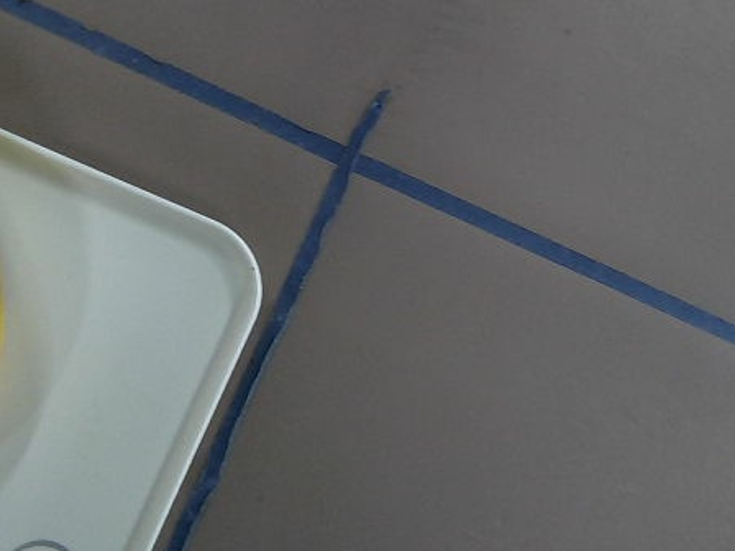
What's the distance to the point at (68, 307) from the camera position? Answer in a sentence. Measured from the camera, the point at (68, 307) is 13.6 inches away.
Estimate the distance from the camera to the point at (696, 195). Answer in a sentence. The picture puts the point at (696, 195) at a depth of 16.0 inches.
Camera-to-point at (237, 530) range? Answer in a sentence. The range from the camera to the point at (237, 530) is 14.2 inches.
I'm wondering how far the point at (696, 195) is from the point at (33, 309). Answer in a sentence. distance from the point at (33, 309) to the point at (696, 195) is roughly 13.3 inches
